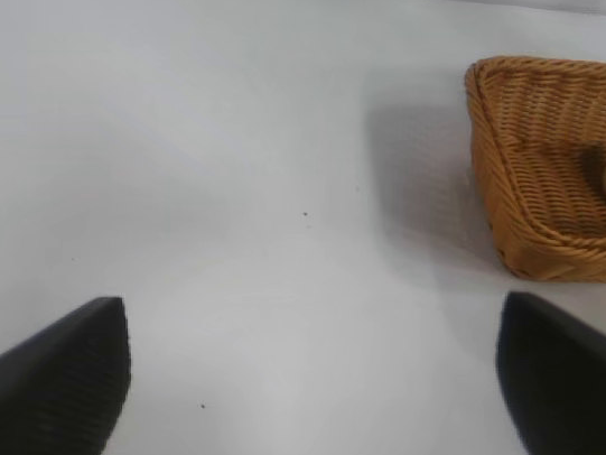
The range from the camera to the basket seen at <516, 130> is 506 millimeters.
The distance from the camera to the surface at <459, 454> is 357 millimeters.
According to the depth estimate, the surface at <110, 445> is 344 millimeters from the camera.
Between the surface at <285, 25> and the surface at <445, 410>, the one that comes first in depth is the surface at <445, 410>.
